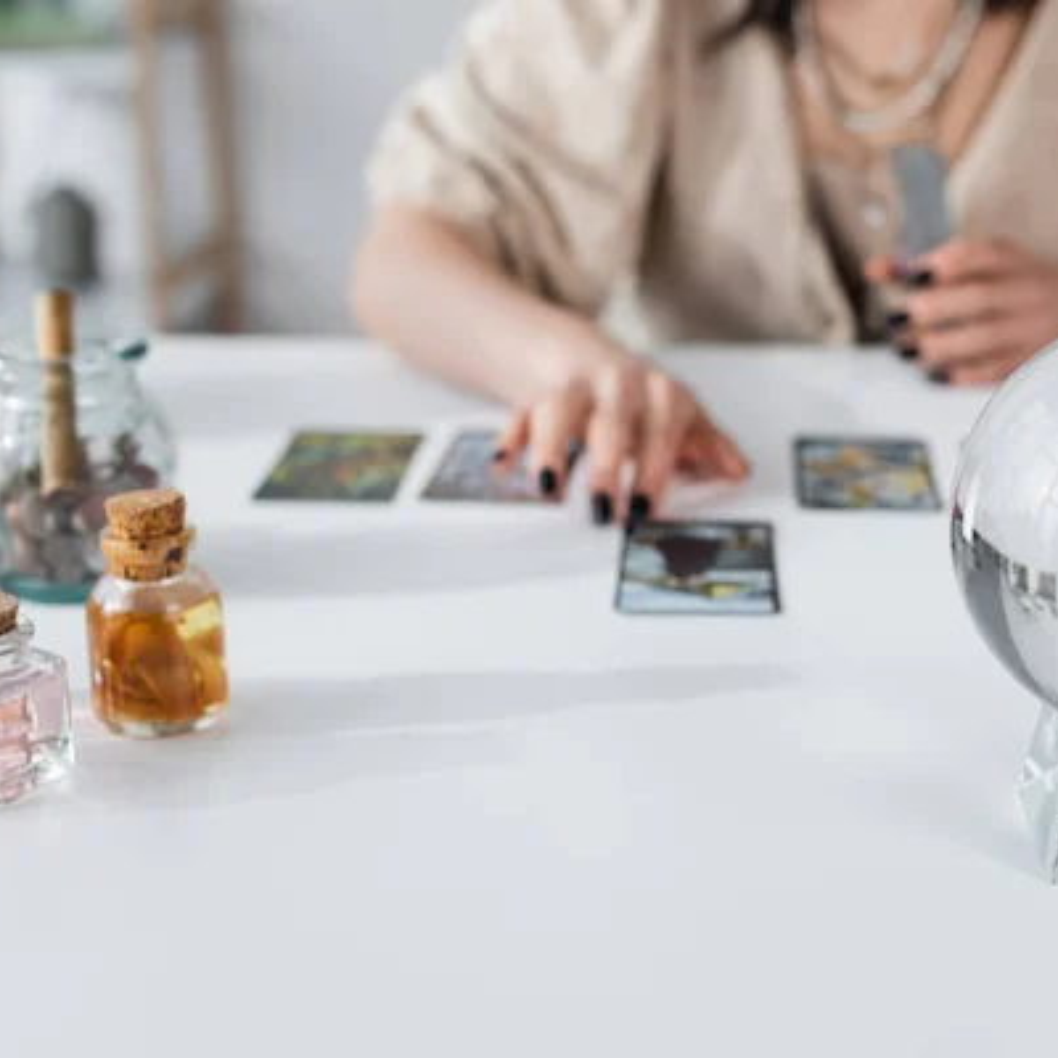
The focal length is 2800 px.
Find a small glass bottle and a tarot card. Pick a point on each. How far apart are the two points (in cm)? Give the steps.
Small glass bottle: pixel (154, 622), depth: about 85.5 cm
Tarot card: pixel (342, 466), depth: about 111.9 cm
Difference across the image: about 5.7 cm
Depth difference = 111.9 - 85.5 = 26.4 cm
Distance = sqrt(difference across the image^2 + depth difference^2) = sqrt(5.7^2 + 26.4^2) = 27.0 cm
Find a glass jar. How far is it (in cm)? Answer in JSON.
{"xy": [14, 469], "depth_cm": 94.9}
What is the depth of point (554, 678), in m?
0.91
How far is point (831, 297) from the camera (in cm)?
143.6
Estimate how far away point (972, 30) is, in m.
1.44
